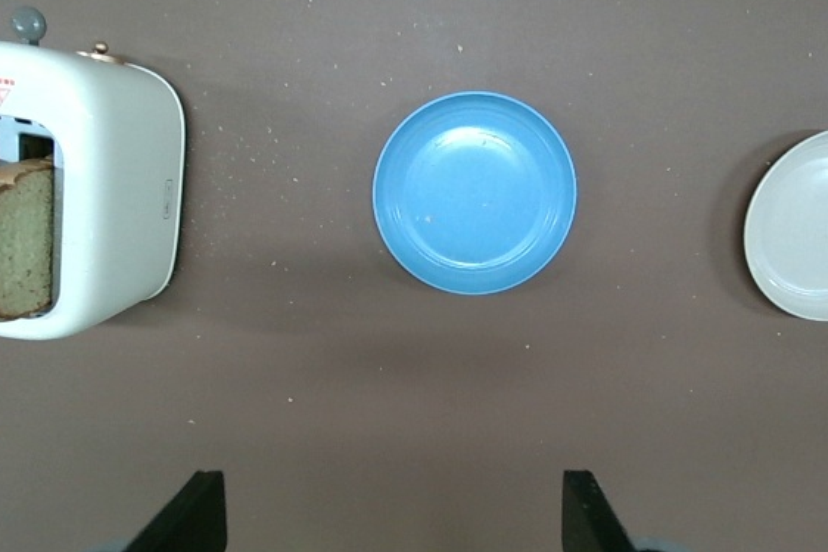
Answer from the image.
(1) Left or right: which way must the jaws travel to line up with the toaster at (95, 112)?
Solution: Left
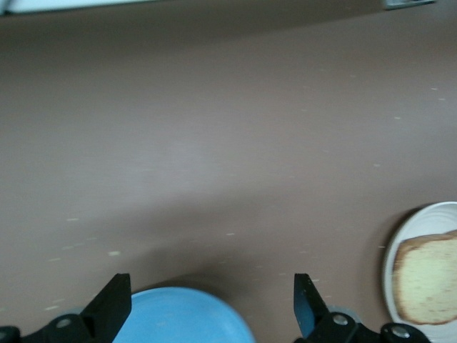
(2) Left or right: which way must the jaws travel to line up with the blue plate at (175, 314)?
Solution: Left
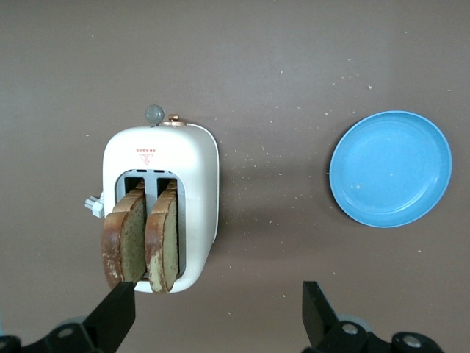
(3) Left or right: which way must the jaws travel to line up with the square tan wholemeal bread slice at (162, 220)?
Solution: Left
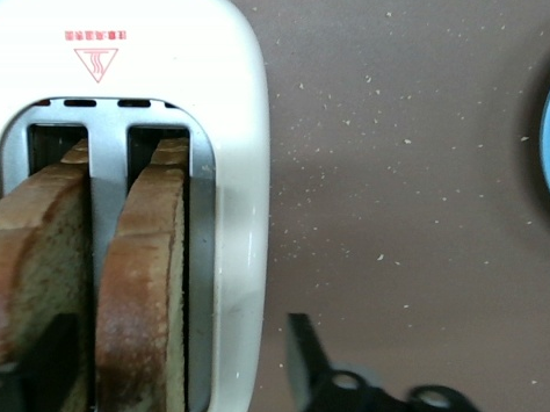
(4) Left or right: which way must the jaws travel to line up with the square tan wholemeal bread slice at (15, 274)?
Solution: Left
